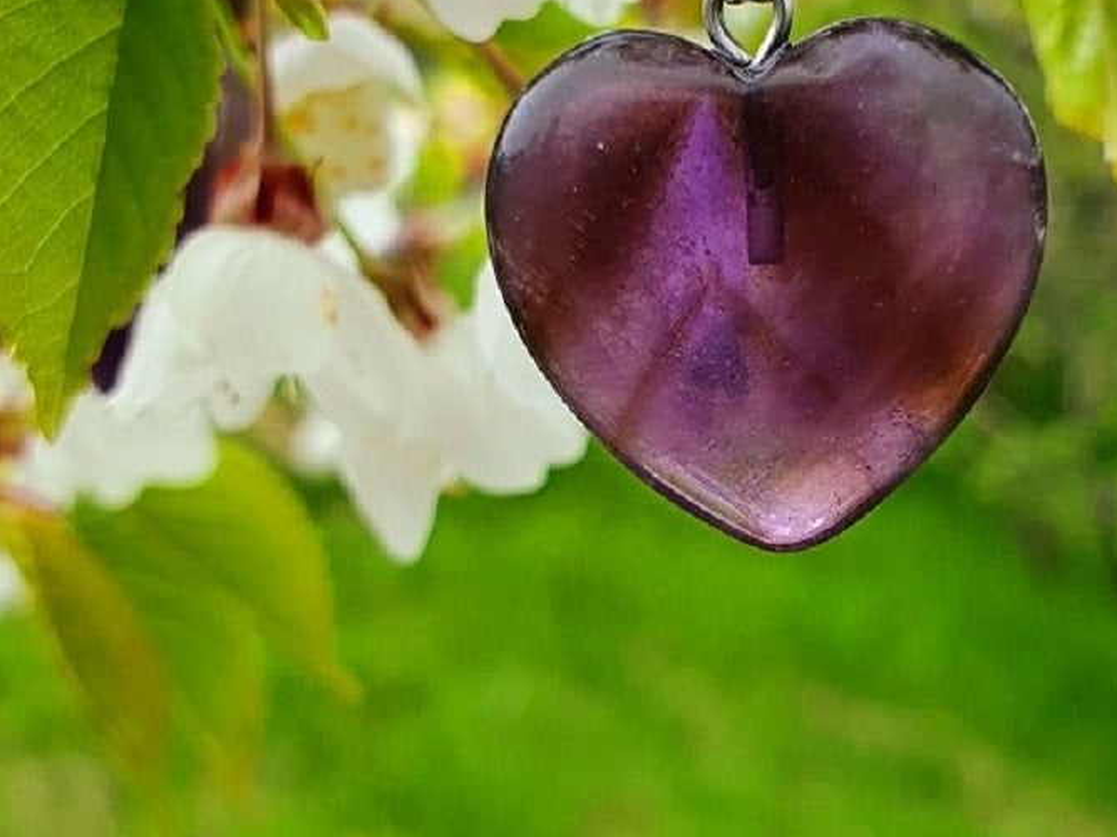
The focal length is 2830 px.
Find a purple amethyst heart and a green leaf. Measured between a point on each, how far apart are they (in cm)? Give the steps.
Purple amethyst heart: pixel (769, 260), depth: about 10.6 cm
Green leaf: pixel (59, 91), depth: about 10.4 cm
Gap across the image: about 2.7 cm
Depth gap = 10.6 - 10.4 = 0.2 cm
Distance = sqrt(gap across the image^2 + depth gap^2) = sqrt(2.7^2 + 0.2^2) = 2.7 cm
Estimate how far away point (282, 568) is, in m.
0.151
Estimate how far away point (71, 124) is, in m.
0.104
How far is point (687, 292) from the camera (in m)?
0.107
